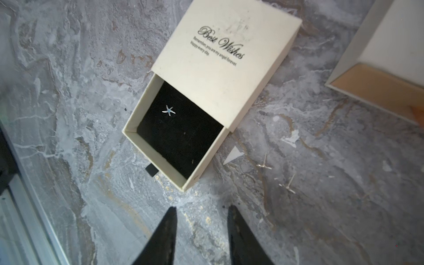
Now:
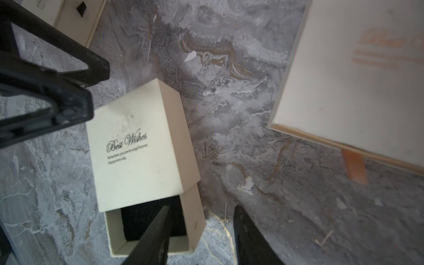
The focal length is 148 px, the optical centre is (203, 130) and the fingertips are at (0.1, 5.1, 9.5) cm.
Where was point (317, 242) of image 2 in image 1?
[355, 199]
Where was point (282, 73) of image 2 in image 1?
[352, 35]
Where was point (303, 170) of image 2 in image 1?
[354, 131]
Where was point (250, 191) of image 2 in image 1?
[295, 143]
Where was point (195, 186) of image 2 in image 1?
[235, 132]
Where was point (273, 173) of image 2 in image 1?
[322, 129]
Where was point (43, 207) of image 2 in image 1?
[62, 133]
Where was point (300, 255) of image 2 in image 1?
[334, 209]
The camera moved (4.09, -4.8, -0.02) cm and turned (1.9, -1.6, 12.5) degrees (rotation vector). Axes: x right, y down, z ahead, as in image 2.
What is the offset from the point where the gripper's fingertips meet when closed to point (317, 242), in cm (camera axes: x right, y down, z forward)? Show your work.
Same point in image 1: (355, 199)
Lens distortion: small
Corrected for the turn = (355, 199) rotated by (-1.9, 1.6, -12.5) degrees = (378, 171)
Shift in y = 171 - 242 = -71 px
Pixels from centre = 171 - 130 = 41 px
Depth = (focal length · move down - pixels from centre · move ahead) / shift = (148 · (-4.8) - 41 · (-0.02)) / (-71) = (-710.4 - (-0.82)) / (-71) = -709.58 / (-71) = 10.0 cm
Right of the camera ≈ 7.7 cm
Down from the camera ≈ 7.0 cm
Offset = (right, down, depth) - fingertips = (7.7, 7.0, 10.0) - (0.1, 5.1, 9.5) = (7.6, 1.9, 0.5) cm
Between the fingers? no
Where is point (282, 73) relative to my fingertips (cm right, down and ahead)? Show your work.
Same point in image 1: (352, 35)
Lens distortion: small
Corrected for the turn = (352, 35) rotated by (-1.9, 1.6, -12.5) degrees = (333, 9)
Shift in y = 9 - 73 = -64 px
Pixels from centre = 9 - 130 = -121 px
Depth = (focal length · move down - pixels from centre · move ahead) / shift = (148 · (-4.8) - (-121) · (-0.02)) / (-64) = (-710.4 - 2.42) / (-64) = -712.82 / (-64) = 11.1 cm
Right of the camera ≈ 5.9 cm
Down from the camera ≈ -4.0 cm
Offset = (right, down, depth) - fingertips = (5.9, -4.0, 11.1) - (0.1, 5.1, 9.5) = (5.8, -9.1, 1.6) cm
Between the fingers? no
